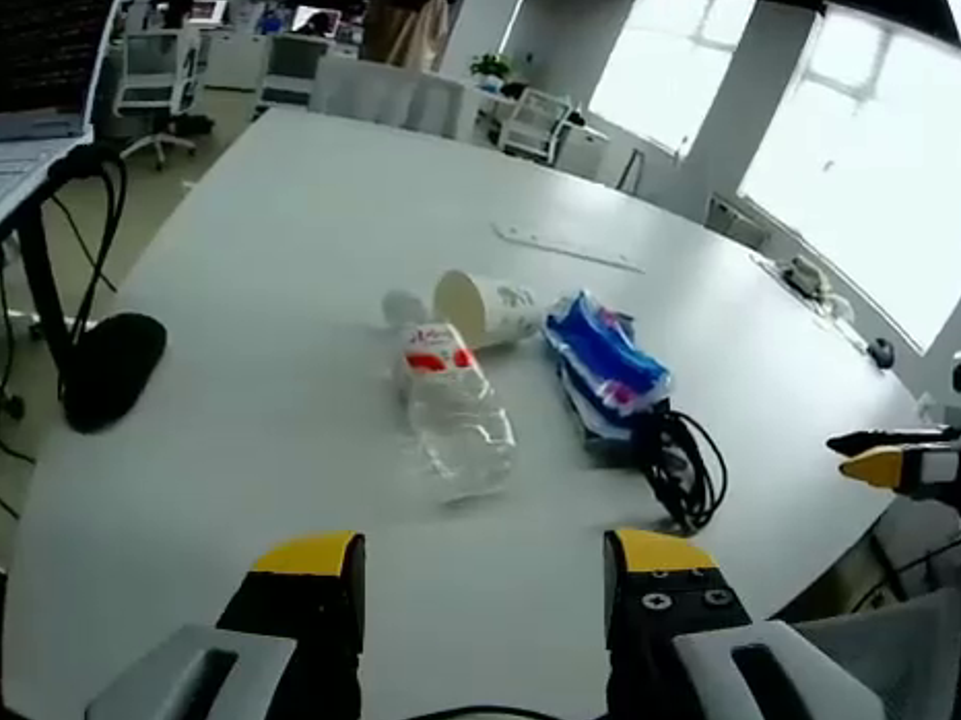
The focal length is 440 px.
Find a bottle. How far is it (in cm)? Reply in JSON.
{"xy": [446, 364], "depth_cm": 27.9}
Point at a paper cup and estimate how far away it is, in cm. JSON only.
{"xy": [493, 312], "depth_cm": 35.2}
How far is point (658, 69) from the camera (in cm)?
334.9
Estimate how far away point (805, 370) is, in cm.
71.5
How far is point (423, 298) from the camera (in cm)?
43.1
